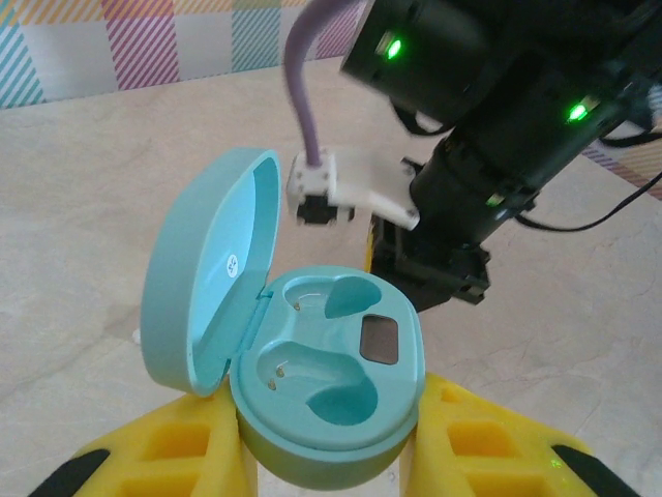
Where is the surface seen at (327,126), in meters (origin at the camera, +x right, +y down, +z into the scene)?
(0.003, -0.169, 0.558)

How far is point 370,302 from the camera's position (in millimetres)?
107

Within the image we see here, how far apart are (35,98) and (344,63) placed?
0.48 metres

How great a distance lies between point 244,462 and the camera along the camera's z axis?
0.07 metres

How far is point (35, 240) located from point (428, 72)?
34.6 centimetres

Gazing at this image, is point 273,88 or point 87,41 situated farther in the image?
point 273,88

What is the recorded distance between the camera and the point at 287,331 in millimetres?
88

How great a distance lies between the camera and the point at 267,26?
632mm

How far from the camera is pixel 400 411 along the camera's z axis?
0.235 feet

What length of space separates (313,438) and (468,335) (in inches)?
12.64

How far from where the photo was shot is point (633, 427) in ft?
1.06

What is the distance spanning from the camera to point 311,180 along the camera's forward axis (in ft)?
0.74

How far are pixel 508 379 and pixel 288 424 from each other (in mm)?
319

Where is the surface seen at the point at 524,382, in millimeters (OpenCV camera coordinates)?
(166, 110, 334)

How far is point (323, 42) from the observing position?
0.72 meters

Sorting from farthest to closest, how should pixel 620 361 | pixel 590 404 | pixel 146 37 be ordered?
pixel 146 37 → pixel 620 361 → pixel 590 404

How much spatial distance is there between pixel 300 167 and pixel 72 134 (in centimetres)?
35.4

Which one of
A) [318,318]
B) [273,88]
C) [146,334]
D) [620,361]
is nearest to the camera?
[146,334]

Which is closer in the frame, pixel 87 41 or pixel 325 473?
pixel 325 473

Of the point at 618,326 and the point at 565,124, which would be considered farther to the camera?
the point at 618,326

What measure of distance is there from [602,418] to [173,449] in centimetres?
37.2

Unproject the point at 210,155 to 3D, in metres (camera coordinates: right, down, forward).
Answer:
(-0.132, -0.108, 0.468)

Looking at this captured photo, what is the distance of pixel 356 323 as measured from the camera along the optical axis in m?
0.09
